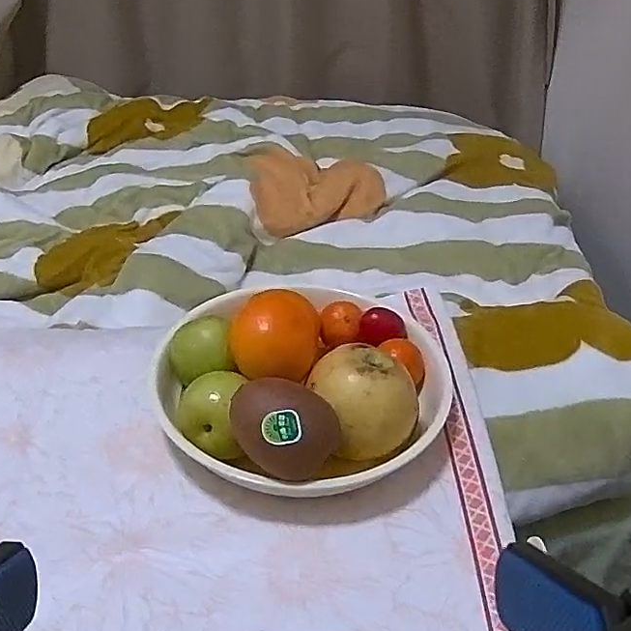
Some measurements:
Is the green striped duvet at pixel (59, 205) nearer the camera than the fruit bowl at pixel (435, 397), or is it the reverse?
Between the green striped duvet at pixel (59, 205) and the fruit bowl at pixel (435, 397), the lens is nearest to the fruit bowl.

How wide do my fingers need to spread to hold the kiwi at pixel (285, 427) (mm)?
The kiwi at pixel (285, 427) is roughly 62 millimetres across.

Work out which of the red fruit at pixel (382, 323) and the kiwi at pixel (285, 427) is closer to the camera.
Checking the red fruit at pixel (382, 323) against the kiwi at pixel (285, 427), the one with less depth is the kiwi.

